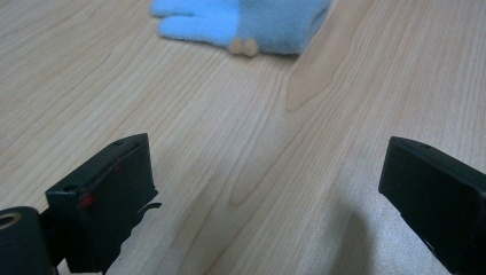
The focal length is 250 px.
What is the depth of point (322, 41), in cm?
16.2
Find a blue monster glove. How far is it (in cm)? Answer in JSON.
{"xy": [252, 26], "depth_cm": 15.5}
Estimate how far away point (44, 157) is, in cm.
13.2
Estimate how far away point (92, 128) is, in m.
0.139
